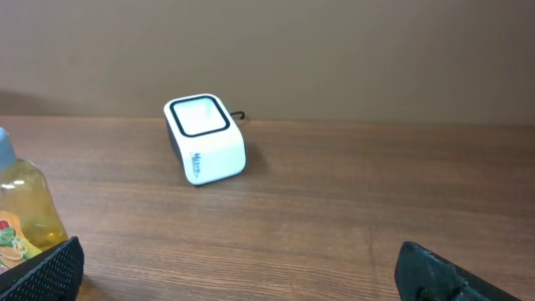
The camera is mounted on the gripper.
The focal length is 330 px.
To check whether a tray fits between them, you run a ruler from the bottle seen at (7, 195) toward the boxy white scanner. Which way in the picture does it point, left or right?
Right
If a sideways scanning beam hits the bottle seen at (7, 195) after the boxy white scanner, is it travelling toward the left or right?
Left
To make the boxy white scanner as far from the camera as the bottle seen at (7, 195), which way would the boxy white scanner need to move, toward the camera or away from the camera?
Toward the camera
